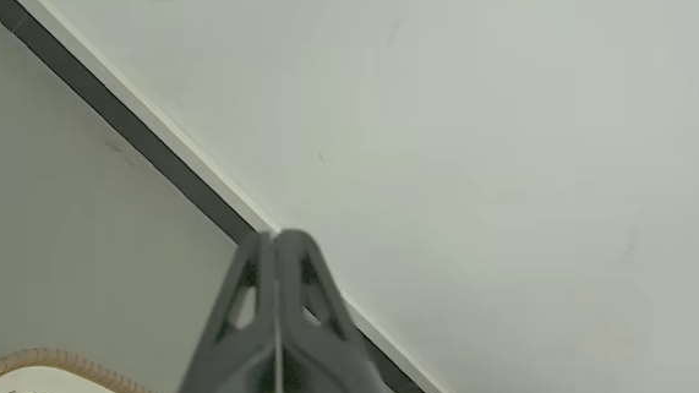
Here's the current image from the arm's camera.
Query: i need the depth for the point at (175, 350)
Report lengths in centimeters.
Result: 67.6 centimeters.
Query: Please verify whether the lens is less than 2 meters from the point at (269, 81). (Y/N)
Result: Y.
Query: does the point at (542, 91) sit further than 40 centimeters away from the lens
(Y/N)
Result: Y.
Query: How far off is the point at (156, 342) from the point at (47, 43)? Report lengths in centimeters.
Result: 40.1 centimeters.
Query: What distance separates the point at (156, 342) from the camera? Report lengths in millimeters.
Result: 658 millimeters.
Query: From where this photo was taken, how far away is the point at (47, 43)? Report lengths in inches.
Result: 28.1 inches.
